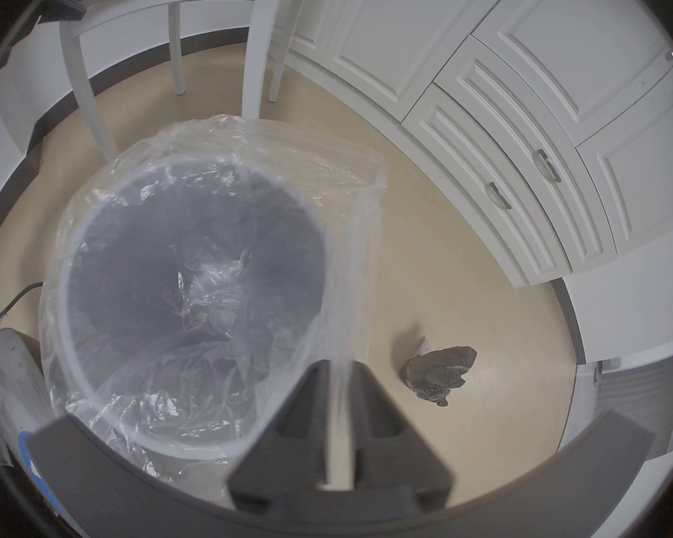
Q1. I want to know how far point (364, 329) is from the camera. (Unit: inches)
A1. 15

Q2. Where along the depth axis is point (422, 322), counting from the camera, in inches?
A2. 18

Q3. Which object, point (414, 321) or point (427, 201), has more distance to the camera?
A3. point (427, 201)

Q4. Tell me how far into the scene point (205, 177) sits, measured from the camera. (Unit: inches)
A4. 5

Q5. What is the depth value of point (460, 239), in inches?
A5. 24

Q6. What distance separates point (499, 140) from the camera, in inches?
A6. 15

